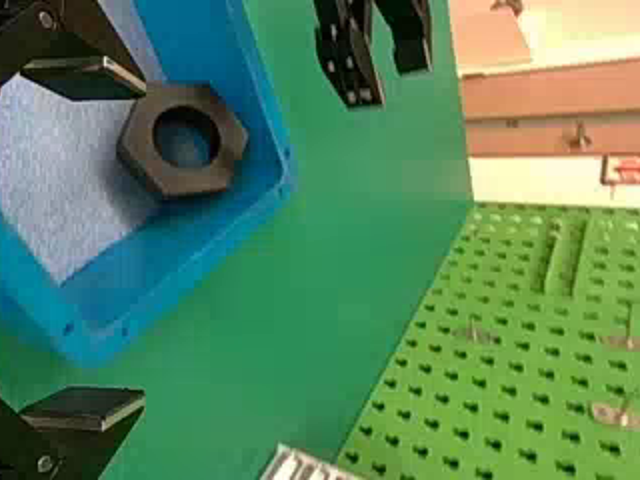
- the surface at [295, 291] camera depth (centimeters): 58
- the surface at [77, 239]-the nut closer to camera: surface at [77, 239]
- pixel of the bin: [197, 267]
